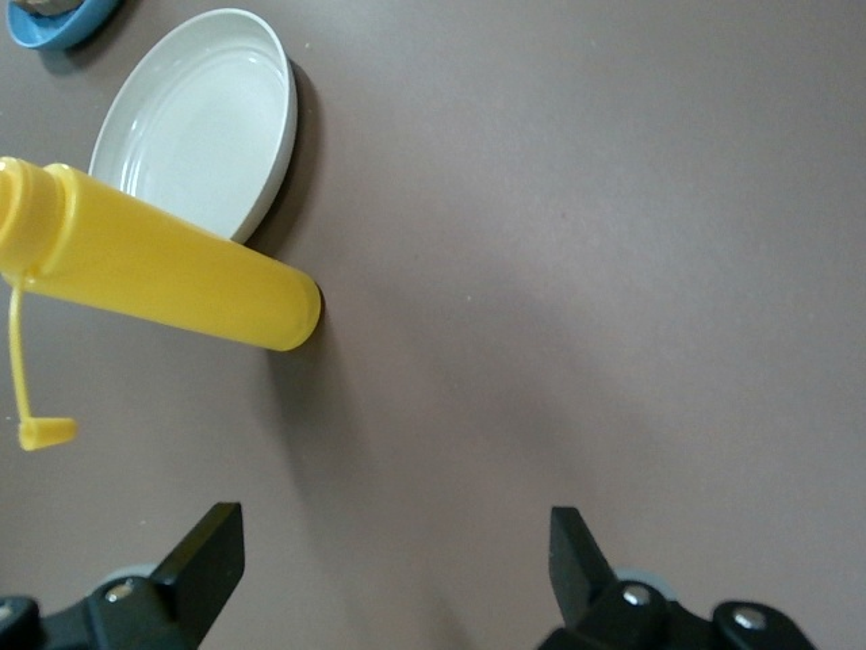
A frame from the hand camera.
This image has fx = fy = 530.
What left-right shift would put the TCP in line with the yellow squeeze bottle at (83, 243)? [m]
0.110 metres to the left.
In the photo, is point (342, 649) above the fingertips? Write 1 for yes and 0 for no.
0.
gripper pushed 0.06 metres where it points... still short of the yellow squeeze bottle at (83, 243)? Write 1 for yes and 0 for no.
0
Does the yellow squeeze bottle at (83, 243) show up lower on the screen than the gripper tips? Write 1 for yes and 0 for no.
0.
